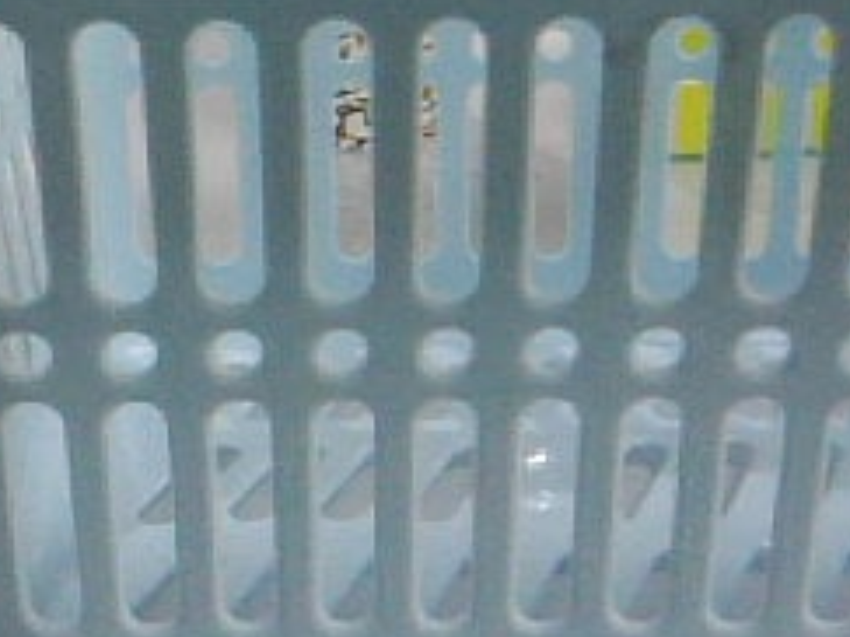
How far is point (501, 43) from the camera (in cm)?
28.3
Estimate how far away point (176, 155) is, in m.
0.292
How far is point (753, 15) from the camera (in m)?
0.280
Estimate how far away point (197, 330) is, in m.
0.308
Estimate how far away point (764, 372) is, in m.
0.312
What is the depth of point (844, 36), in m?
0.282
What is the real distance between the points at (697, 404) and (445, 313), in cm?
5.0
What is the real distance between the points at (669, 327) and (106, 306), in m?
0.100
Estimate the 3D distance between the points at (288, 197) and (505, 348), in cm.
4.9
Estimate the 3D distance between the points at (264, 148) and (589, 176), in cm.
5.6
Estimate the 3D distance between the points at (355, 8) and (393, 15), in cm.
0.6
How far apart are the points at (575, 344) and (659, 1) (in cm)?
6.6
